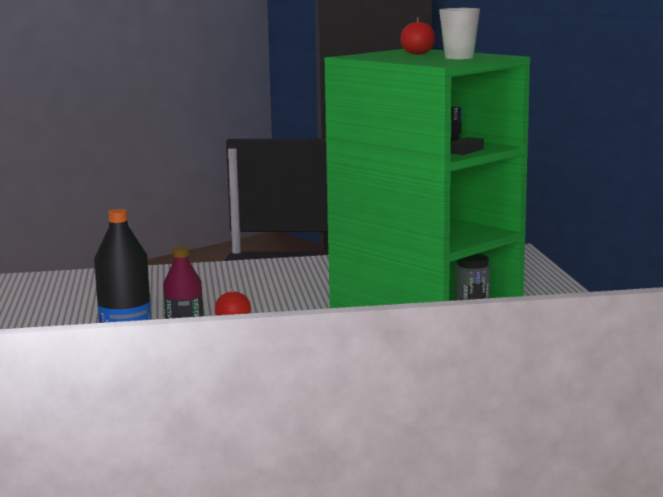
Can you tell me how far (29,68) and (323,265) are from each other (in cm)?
275.9

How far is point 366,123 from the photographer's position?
6.986 ft

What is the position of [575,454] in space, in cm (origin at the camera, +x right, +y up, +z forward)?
(34.4, -29.0, 160.2)

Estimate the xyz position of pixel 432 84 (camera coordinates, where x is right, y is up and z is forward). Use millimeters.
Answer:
(176, 286, 1991)

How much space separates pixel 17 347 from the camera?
4.747 feet

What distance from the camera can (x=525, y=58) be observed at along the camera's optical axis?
210.9cm

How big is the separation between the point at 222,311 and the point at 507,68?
71.4cm

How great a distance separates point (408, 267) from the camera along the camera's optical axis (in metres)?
2.12

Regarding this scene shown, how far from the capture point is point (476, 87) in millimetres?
2206

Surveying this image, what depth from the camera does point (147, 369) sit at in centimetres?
147.9

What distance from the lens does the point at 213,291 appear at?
2.48 m

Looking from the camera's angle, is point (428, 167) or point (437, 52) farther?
point (437, 52)

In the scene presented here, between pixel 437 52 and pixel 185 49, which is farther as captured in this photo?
pixel 185 49

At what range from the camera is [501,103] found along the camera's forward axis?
7.113ft

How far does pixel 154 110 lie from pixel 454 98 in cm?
335.7

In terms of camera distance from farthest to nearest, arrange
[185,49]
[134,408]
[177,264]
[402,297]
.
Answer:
[185,49], [402,297], [177,264], [134,408]

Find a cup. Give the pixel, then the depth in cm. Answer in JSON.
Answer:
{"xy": [459, 31], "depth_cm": 208.9}

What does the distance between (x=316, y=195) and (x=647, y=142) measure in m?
1.28
